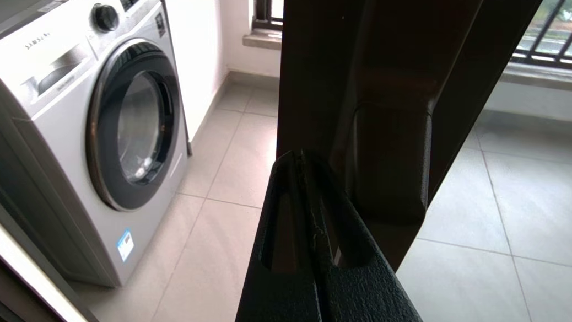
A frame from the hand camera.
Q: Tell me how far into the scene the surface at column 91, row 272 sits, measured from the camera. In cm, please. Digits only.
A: 108.0
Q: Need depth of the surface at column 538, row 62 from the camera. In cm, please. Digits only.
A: 179.9
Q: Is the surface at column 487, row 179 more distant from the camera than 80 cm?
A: Yep.
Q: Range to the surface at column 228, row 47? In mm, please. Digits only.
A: 1904
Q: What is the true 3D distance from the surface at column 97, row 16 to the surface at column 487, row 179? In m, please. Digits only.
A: 1.630
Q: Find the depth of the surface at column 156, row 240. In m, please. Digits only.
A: 1.307
